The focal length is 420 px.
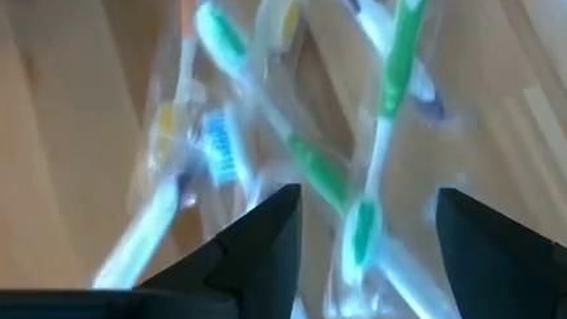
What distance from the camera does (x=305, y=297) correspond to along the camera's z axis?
0.572ft

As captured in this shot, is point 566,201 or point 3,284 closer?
point 566,201

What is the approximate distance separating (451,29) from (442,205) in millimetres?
118

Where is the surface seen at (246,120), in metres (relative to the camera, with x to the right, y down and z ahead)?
(-0.014, -0.016, 0.173)

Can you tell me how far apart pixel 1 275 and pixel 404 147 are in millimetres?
179

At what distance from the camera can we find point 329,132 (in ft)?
0.602

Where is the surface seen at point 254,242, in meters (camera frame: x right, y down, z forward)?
(-0.005, 0.014, 0.076)

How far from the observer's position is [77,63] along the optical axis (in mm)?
205

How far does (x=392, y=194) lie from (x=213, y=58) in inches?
3.74

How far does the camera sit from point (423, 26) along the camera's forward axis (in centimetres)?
18.4

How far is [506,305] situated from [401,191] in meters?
0.108

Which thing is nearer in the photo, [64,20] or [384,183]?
[384,183]

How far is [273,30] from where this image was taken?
18.1 cm

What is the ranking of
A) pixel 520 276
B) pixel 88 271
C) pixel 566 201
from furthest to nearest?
1. pixel 88 271
2. pixel 566 201
3. pixel 520 276

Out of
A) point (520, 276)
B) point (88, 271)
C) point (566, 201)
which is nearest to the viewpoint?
point (520, 276)

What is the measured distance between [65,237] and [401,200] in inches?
5.66

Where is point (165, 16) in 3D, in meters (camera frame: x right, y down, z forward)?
(-0.055, -0.067, 0.203)

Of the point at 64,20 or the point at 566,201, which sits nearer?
the point at 566,201

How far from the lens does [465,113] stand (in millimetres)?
178

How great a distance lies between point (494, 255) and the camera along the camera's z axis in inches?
2.85

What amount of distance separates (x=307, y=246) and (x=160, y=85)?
0.097m

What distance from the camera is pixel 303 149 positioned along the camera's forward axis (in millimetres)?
177

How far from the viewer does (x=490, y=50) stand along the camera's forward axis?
0.593ft
